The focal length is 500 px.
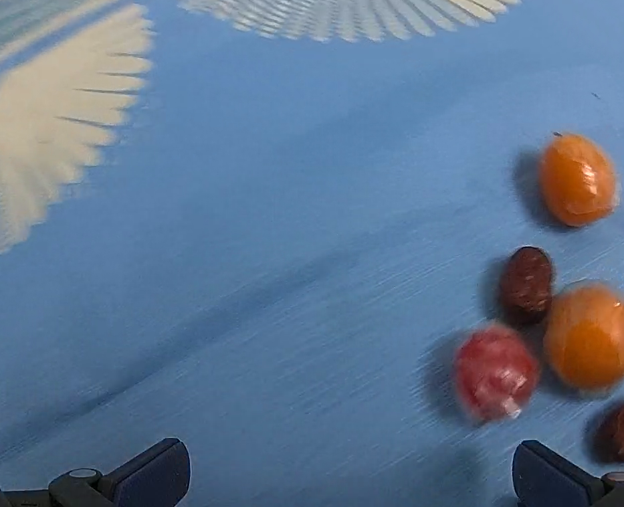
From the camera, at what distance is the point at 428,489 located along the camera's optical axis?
15.6cm

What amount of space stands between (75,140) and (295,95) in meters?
0.13

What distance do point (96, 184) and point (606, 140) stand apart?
26.5 cm

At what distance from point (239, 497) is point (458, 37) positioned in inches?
10.47

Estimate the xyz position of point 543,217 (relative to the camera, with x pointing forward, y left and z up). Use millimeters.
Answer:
(203, -101, 18)

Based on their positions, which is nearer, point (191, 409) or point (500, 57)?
point (191, 409)

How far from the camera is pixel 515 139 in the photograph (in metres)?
0.23

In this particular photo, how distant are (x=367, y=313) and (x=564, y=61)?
0.20 m

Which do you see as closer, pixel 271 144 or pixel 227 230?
pixel 227 230

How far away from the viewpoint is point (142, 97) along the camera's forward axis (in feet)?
0.89

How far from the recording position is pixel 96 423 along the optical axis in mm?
183

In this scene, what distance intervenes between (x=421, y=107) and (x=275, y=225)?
0.319 ft

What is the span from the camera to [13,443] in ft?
0.60

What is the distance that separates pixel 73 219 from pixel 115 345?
0.257 feet

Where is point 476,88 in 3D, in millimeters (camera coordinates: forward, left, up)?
(245, -85, 90)

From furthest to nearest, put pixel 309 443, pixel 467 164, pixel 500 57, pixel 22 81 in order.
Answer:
pixel 22 81 > pixel 500 57 > pixel 467 164 > pixel 309 443

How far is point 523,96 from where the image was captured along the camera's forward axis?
239mm

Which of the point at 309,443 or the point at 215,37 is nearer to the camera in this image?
the point at 309,443

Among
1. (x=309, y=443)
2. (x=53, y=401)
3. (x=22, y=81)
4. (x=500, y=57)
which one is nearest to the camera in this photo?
(x=309, y=443)

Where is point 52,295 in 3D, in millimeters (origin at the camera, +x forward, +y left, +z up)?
(216, 125, -17)

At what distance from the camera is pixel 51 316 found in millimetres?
211

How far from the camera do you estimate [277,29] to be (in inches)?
11.29

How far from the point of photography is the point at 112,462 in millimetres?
175
